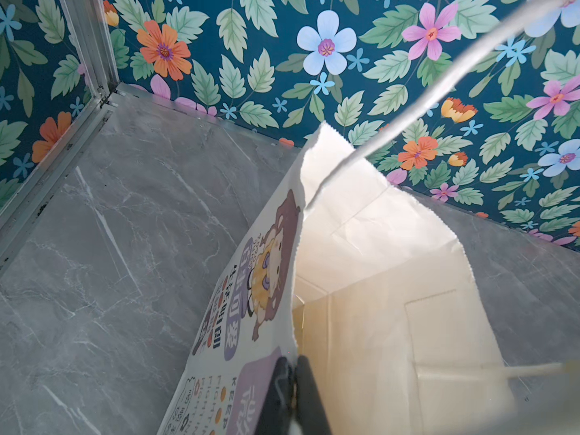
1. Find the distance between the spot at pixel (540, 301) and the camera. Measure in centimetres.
The spot at pixel (540, 301) sits about 55.8 cm away.
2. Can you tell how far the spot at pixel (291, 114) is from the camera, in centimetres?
Looks like 51.3 cm.
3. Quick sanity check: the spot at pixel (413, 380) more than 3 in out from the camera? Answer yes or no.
yes
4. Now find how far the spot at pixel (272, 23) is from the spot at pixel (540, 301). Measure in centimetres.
The distance is about 71.9 cm.
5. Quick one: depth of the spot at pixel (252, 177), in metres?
About 0.478 m from the camera.
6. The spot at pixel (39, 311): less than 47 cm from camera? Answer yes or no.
yes
